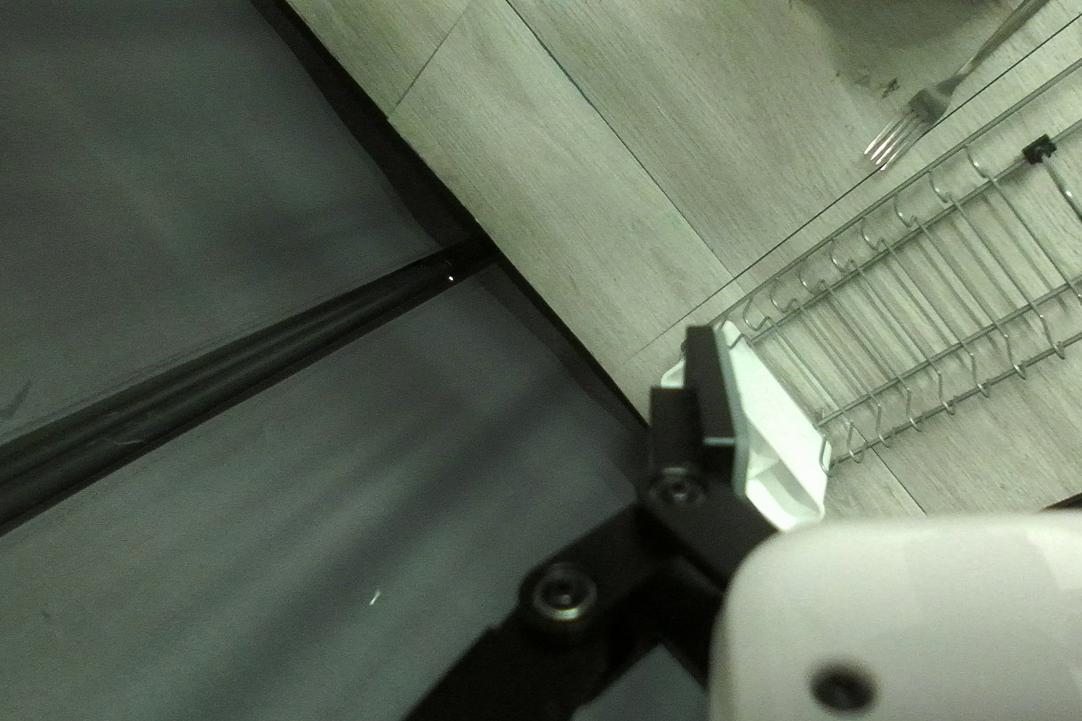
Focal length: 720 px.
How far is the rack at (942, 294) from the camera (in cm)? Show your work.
Physical size ≈ 16.5 cm
Opposite edges: (948, 151), (1081, 339)
Size in the image = sqrt((1081 - 948)^2 + (339 - 151)^2) = 230 px
Distance = focal length * physical size / size in the image = 720 * 16.5 / 230 = 51.7 cm
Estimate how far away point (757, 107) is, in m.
0.533
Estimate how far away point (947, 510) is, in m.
0.604
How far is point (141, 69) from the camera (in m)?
0.564
